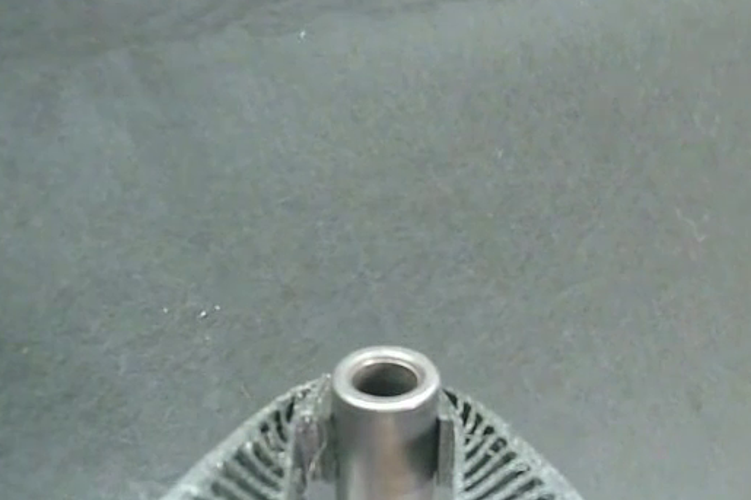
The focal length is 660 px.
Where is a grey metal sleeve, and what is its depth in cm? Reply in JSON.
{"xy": [384, 446], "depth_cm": 12.0}
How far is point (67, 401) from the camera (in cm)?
20.3
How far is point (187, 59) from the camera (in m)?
0.24
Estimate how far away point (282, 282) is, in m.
0.23
